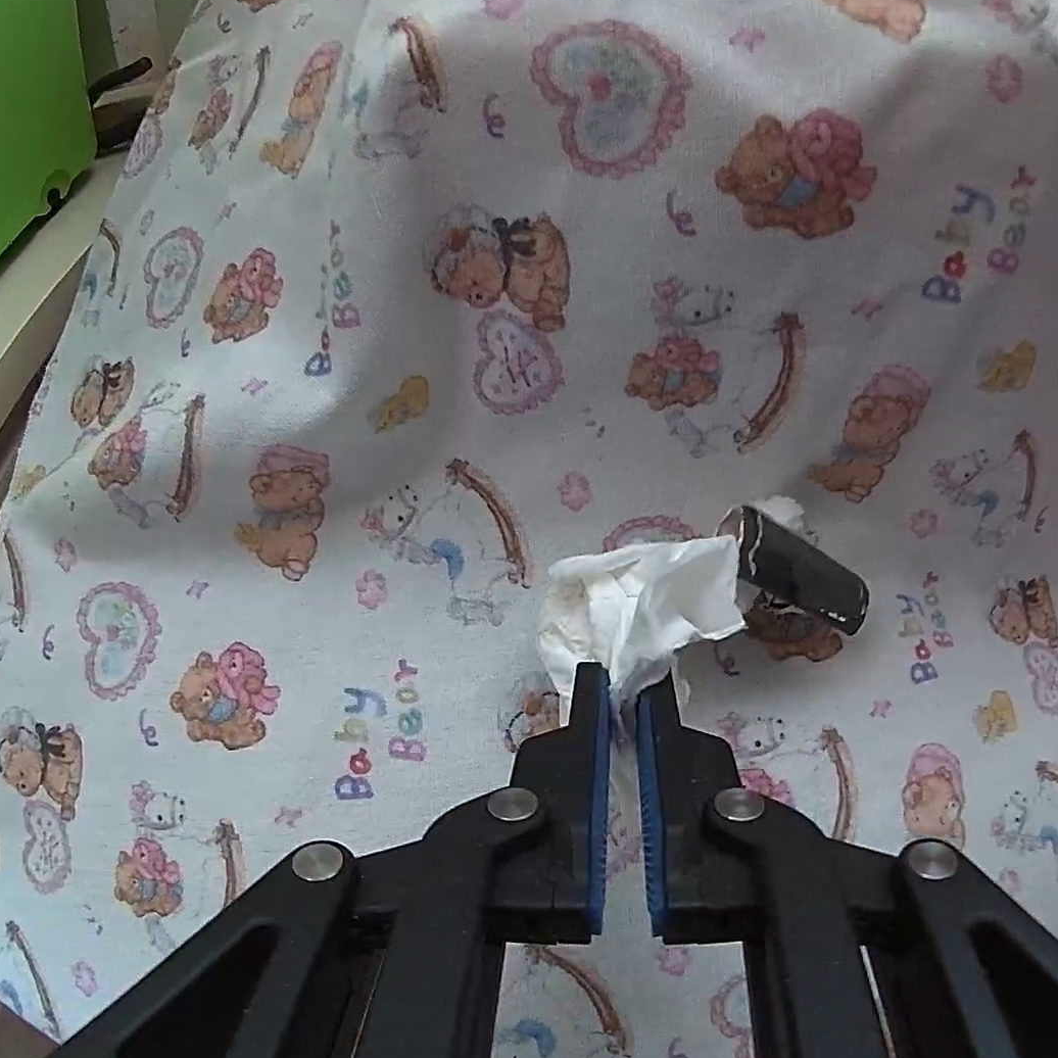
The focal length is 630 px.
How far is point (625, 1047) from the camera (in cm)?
11.3
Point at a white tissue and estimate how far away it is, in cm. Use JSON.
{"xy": [620, 610], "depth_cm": 12.5}
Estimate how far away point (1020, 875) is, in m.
0.143
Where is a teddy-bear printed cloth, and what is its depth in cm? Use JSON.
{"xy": [552, 199], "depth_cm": 12.6}
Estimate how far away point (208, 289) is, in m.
0.156
